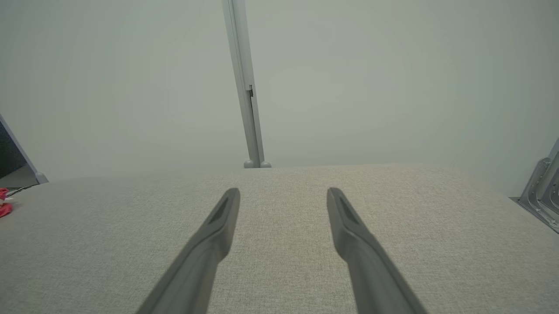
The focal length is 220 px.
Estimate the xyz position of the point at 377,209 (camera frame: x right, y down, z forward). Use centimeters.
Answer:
(14.4, 5.0, 31.4)

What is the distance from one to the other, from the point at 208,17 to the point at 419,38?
0.58 meters

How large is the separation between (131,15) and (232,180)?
620 millimetres

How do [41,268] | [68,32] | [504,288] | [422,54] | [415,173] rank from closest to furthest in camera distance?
[504,288]
[41,268]
[415,173]
[422,54]
[68,32]

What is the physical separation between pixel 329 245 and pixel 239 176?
248 millimetres

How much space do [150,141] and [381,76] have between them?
0.83m

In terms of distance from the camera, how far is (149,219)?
330 millimetres

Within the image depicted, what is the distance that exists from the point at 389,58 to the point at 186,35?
1.938ft

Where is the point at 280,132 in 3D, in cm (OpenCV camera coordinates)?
(0.3, -14.5, 73.7)

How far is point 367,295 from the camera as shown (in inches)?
2.49

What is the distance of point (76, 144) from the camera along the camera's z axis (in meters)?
0.85

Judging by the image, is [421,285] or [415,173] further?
[415,173]

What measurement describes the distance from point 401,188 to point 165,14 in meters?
0.76

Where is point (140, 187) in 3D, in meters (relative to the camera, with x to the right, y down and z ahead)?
(-0.282, 0.026, 0.433)

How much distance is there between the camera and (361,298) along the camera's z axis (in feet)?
0.22

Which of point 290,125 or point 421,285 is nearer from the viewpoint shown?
point 421,285

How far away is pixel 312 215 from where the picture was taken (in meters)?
0.31

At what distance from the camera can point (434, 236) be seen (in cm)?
26.2

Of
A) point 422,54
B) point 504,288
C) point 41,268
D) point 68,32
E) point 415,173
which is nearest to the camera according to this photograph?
point 504,288

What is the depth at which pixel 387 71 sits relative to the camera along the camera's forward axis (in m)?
0.61

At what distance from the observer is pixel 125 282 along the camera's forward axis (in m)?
0.23

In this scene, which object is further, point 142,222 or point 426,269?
point 142,222

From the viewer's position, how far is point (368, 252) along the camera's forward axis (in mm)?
71
